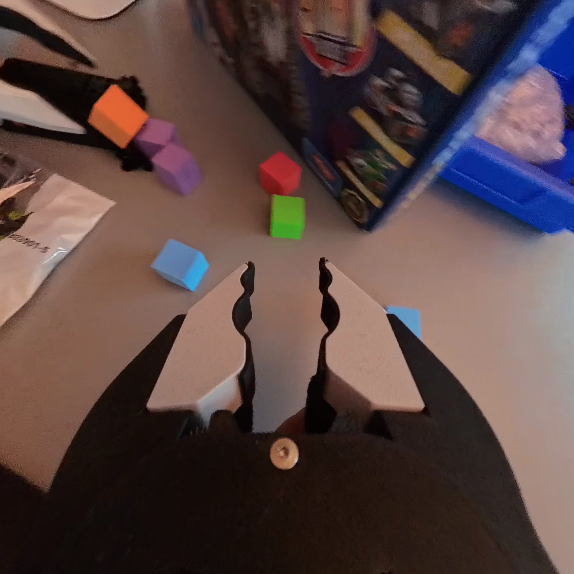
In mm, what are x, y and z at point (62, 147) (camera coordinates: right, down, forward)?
(-201, -124, 215)

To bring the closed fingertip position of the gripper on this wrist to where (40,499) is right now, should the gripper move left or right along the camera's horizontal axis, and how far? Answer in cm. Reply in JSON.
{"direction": "left", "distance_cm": 14.4}

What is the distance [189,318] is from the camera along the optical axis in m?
0.09

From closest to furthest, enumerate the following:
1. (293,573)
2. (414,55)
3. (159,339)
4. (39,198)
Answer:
1. (293,573)
2. (159,339)
3. (414,55)
4. (39,198)

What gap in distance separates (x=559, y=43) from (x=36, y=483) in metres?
0.66

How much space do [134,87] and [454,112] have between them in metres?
0.26

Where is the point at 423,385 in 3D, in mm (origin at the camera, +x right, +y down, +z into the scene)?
(38, 28, 68)

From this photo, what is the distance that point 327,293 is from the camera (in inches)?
4.16

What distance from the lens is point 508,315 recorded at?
0.21m

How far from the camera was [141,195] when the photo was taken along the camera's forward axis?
21.0cm

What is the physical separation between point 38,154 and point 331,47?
0.25 meters

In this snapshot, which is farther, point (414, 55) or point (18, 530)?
point (18, 530)

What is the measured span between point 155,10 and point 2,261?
0.33 m

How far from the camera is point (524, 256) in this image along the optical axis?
23.3 cm

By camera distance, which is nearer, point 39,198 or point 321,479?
point 321,479

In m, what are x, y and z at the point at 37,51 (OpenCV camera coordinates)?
(-0.251, -0.237, 0.243)

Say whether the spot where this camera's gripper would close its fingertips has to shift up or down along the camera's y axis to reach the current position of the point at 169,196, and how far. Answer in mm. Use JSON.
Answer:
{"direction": "up", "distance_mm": 65}

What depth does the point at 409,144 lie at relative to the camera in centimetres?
13.2

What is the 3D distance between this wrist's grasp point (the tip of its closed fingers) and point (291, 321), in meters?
0.06

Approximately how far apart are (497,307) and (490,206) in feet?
0.35

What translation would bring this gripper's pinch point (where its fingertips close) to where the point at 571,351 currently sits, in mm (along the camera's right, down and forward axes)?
(246, 71, 56)

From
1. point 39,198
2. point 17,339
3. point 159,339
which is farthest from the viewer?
point 39,198

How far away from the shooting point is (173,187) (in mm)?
211

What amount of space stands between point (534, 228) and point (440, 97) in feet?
0.76

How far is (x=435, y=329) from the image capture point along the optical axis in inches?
7.97

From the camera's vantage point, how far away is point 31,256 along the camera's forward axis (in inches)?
6.80

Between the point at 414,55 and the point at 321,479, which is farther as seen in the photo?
the point at 414,55
